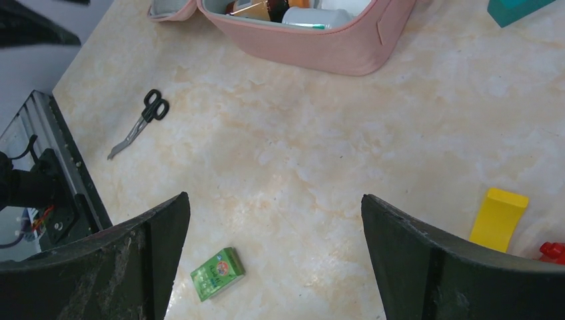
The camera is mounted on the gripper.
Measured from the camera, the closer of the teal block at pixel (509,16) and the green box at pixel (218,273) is the teal block.
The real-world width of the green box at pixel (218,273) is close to 3.6cm.
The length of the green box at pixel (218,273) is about 6.1cm.
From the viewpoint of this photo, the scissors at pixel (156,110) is 45.6cm away.
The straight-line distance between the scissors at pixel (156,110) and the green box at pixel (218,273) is 28.0cm.
